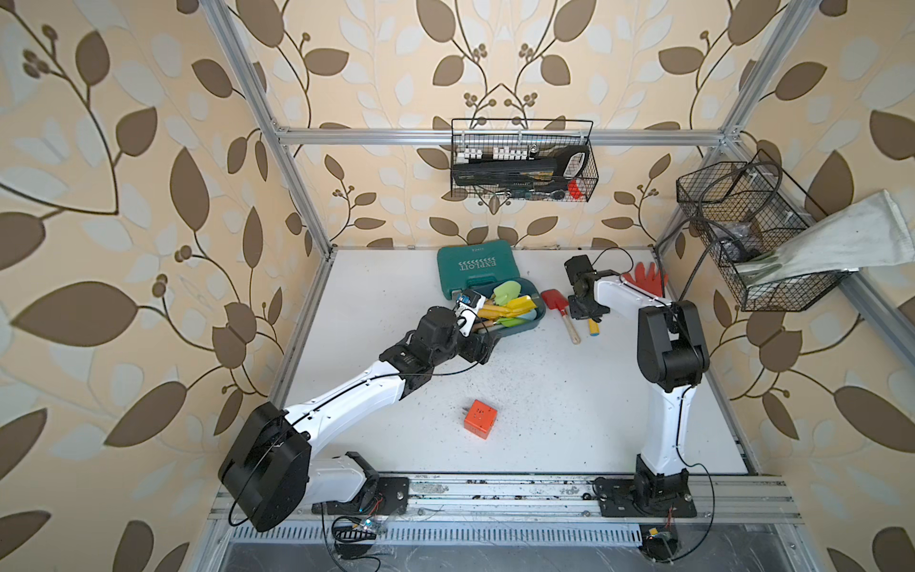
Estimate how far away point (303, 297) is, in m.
1.156
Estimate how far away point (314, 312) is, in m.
1.087
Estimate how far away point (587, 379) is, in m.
0.932
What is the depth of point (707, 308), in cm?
101.5
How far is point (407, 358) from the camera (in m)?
0.611
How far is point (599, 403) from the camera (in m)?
0.893
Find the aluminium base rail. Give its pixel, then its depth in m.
(510, 497), 0.765 m
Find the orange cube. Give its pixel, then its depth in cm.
(480, 418), 80.8 cm
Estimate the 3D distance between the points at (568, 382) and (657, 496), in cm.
31.9
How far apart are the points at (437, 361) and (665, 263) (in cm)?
98.8
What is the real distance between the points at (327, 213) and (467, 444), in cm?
83.7
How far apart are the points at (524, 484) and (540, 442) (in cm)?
10.0
